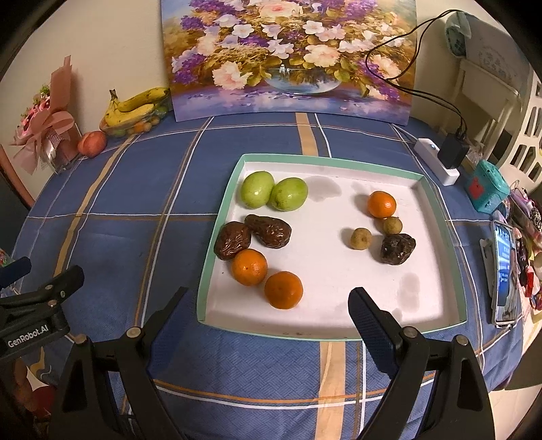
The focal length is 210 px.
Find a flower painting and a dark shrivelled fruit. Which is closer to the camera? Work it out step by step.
Flower painting: at (234, 55), depth ≈ 31.7 cm
Dark shrivelled fruit: at (273, 233), depth ≈ 21.0 cm
Compare the depths: 21.0 < 31.7
Answer: dark shrivelled fruit
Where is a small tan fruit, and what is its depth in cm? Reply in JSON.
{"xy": [360, 240], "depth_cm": 21.0}
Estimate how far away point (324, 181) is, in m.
0.285
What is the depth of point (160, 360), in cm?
6.2
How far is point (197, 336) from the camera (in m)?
0.180
